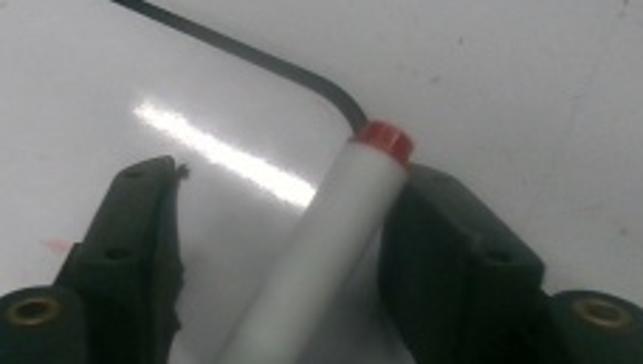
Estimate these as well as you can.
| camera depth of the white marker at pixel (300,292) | 8.6 cm |
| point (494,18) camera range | 13.8 cm |
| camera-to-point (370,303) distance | 10.6 cm |
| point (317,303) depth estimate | 8.6 cm |
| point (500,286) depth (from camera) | 7.3 cm |
